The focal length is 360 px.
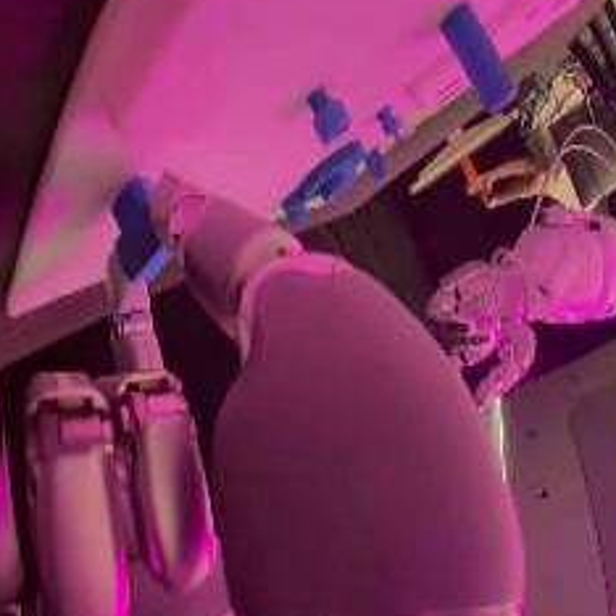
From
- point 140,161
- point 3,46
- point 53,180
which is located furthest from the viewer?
point 140,161

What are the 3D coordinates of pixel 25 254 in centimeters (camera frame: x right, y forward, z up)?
(-10.0, 10.0, 1.8)

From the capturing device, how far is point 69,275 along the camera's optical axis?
0.145m

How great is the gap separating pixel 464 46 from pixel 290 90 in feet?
0.256

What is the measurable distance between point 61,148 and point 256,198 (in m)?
0.182

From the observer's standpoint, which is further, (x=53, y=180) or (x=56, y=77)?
(x=53, y=180)

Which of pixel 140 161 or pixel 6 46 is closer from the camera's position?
pixel 6 46

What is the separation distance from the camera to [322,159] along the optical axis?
0.876 feet

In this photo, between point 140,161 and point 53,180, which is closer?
point 53,180

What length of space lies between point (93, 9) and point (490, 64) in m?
0.141

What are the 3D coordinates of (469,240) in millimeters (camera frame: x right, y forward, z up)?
(1254, 2643, 414)

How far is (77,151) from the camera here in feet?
0.264

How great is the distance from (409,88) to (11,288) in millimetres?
254

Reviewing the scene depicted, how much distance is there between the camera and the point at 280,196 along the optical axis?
287 millimetres

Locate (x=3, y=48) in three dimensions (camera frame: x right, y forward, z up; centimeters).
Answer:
(-5.5, 4.4, 4.3)

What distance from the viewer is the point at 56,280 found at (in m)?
0.137

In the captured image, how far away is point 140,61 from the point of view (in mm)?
63

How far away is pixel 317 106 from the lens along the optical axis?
120 millimetres

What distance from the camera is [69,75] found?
0.064m

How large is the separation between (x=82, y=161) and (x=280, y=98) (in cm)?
6.6

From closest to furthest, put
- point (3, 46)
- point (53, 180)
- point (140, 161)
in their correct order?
point (3, 46), point (53, 180), point (140, 161)

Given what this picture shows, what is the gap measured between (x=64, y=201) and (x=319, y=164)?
206 millimetres

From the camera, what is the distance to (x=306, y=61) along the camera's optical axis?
101 millimetres
